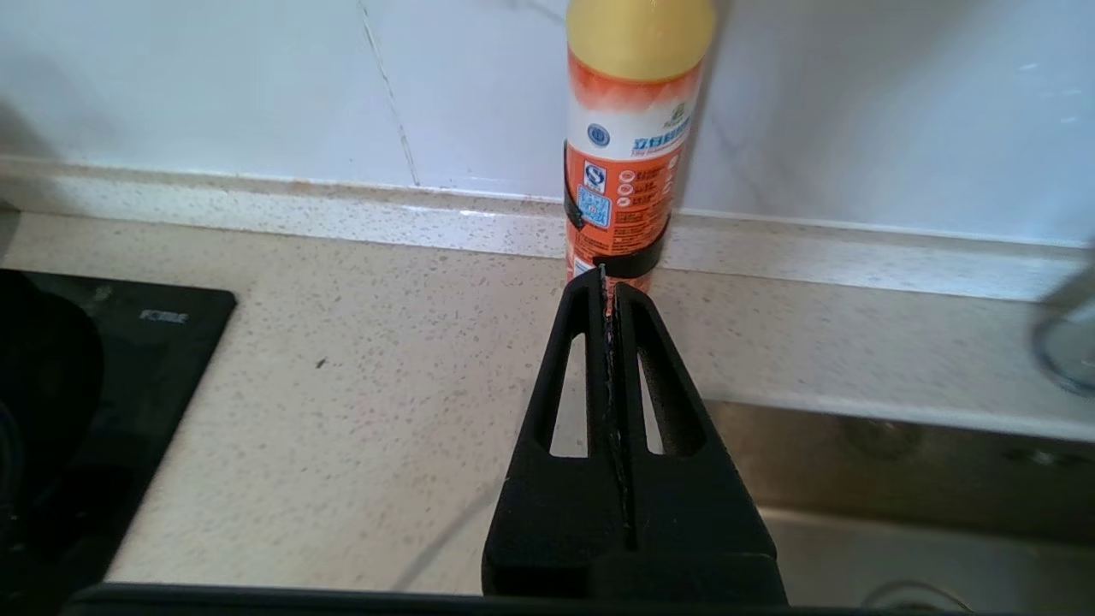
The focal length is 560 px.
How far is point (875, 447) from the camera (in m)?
0.374
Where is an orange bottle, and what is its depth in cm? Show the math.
Pixel: (629, 154)
Opposite edges: (565, 144), (685, 146)
Span in pixels = √((685 - 565)² + (146 - 144)²) = 120 px
Actual span ≈ 5.1 cm
Depth = focal length · actual span / span in pixels = 560 · 5.1 / 120 = 23.8 cm
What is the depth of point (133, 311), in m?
0.359
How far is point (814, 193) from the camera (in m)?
0.331
